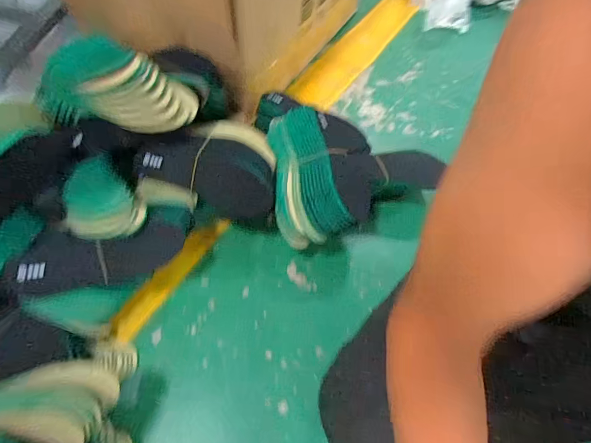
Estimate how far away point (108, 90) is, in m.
0.536
